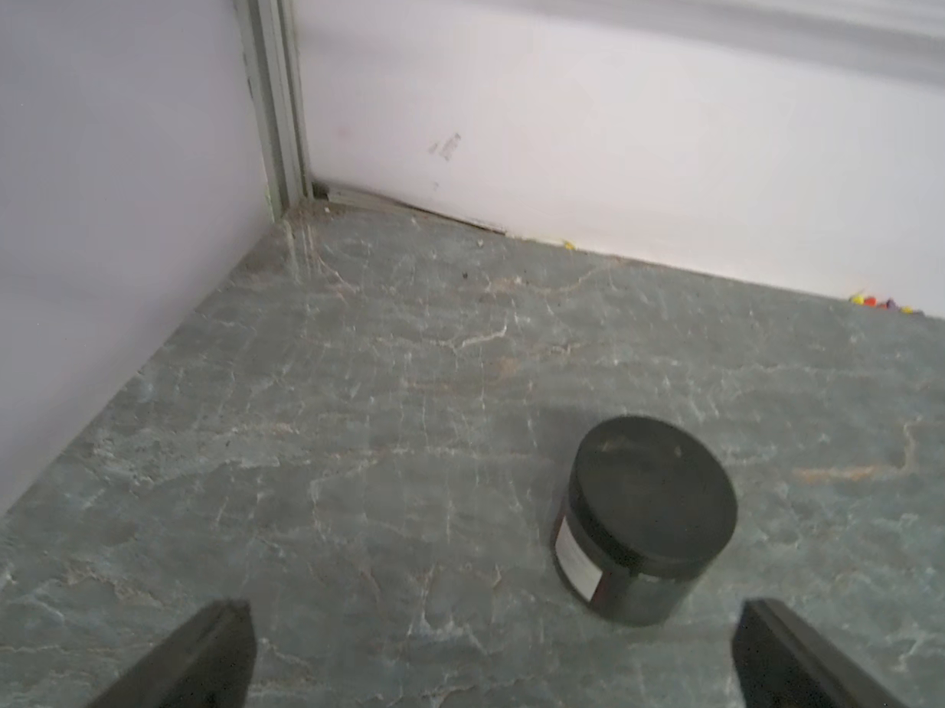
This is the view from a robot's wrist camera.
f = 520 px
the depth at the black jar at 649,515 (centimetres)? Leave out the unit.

20.8

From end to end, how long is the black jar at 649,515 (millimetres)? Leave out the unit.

84

